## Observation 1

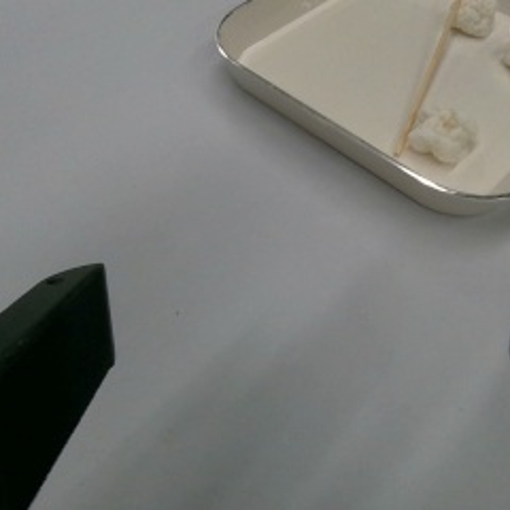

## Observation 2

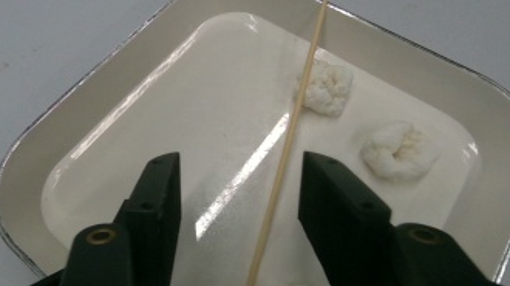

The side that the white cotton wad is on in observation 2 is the right.
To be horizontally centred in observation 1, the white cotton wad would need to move left.
